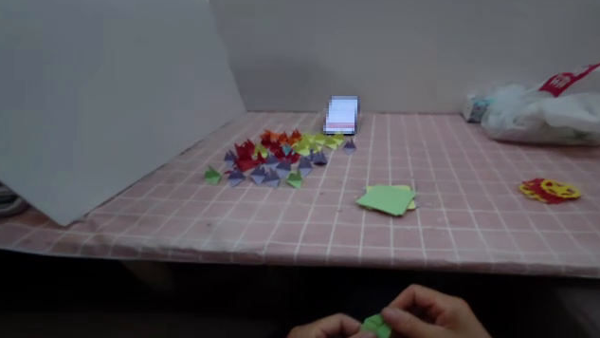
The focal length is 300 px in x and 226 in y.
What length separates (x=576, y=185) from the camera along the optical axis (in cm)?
41.1

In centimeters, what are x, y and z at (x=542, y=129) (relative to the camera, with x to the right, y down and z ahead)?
(50.0, -11.1, 53.0)

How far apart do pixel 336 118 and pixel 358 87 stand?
0.196 metres

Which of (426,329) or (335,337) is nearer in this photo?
(426,329)

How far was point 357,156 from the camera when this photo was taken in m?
0.599

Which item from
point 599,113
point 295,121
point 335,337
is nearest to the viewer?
point 335,337

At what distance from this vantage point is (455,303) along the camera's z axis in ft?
0.754

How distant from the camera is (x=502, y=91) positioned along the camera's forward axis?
2.207 feet

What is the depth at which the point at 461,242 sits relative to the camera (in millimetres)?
342

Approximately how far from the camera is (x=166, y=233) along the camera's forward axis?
44.8cm

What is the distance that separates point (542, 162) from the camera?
0.499 metres

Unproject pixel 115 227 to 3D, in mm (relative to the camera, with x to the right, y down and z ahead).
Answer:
(-253, 112, 475)

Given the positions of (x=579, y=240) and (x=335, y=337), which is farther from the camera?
(x=579, y=240)

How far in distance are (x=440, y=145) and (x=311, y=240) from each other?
416 millimetres

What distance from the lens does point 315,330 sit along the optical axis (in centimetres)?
25.7

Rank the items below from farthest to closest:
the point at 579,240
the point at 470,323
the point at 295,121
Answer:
1. the point at 295,121
2. the point at 579,240
3. the point at 470,323

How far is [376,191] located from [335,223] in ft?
0.354

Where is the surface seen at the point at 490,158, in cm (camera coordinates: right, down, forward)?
(38.4, -3.0, 53.6)

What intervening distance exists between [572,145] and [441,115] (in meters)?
0.333

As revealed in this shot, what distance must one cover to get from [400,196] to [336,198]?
102 mm

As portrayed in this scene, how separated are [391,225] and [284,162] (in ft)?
0.862

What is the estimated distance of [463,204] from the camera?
411mm

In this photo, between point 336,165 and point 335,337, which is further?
point 336,165
